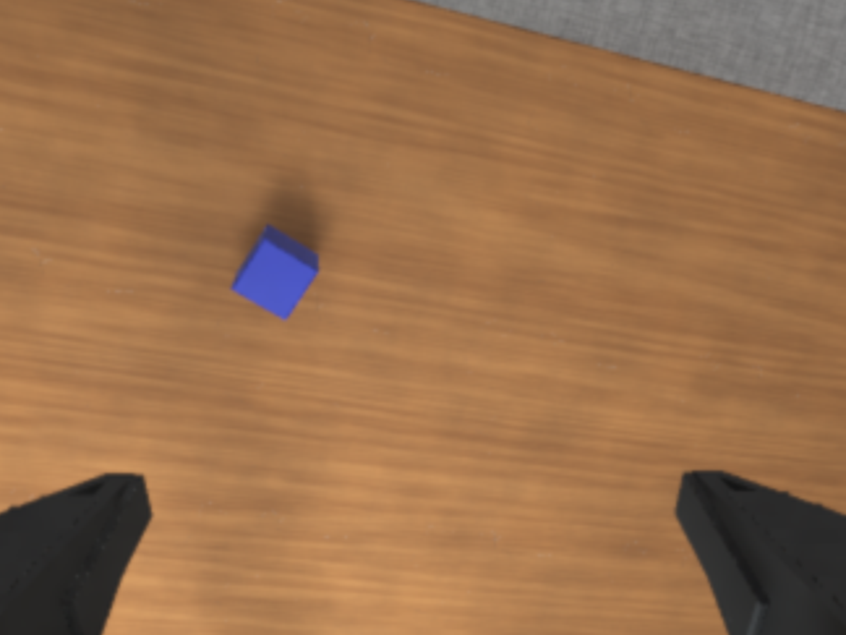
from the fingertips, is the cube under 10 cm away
no
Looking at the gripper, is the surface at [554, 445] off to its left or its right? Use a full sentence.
Horizontally, the surface at [554, 445] is offset from the gripper to the right.
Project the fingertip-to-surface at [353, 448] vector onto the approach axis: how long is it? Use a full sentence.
For the fingertips to be even with the surface at [353, 448], the arm must advance 29 cm.
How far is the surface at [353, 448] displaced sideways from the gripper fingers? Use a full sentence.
The left-right offset of the surface at [353, 448] with respect to the end effector is 4 cm to the left.
